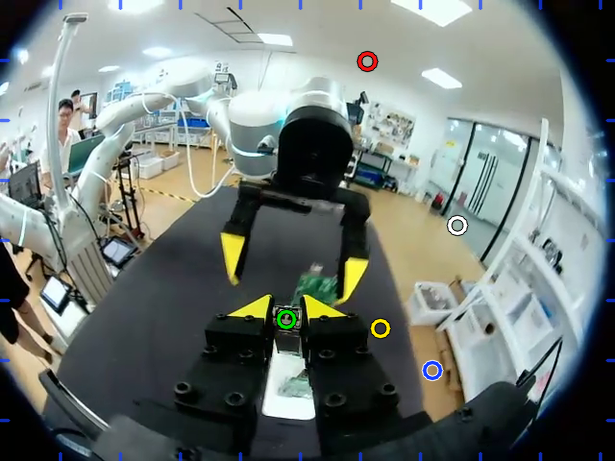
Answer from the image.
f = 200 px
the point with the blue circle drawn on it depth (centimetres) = 84.4
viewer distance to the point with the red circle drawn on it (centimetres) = 284.3
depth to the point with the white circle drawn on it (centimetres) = 302.0
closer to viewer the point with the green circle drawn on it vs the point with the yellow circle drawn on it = point with the green circle drawn on it
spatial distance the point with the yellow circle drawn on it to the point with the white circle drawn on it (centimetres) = 399.3
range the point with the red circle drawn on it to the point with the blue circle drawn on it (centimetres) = 468.8
